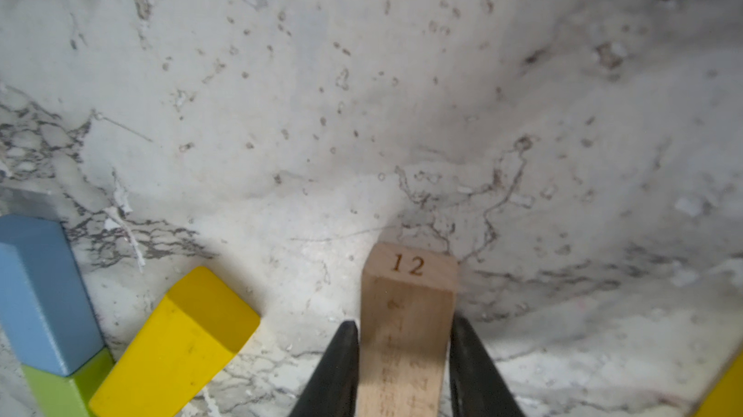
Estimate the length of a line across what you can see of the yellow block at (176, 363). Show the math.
True span ≈ 2.8 cm
Edge pixels: (139, 331), (203, 386)
Span in the image = √((203 − 139)² + (386 − 331)²) = 84 px
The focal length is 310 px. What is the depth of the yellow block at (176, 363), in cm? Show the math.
Distance from the camera = focal length × true span / span in the image = 310 × 2.8 / 84 = 10.3 cm
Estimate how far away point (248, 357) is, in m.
0.123
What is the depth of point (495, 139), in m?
0.076
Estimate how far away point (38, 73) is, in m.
0.099
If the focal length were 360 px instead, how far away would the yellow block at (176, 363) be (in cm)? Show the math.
Distance from the camera = focal length × true span / span in the image = 360 × 2.8 / 84 = 12.0 cm
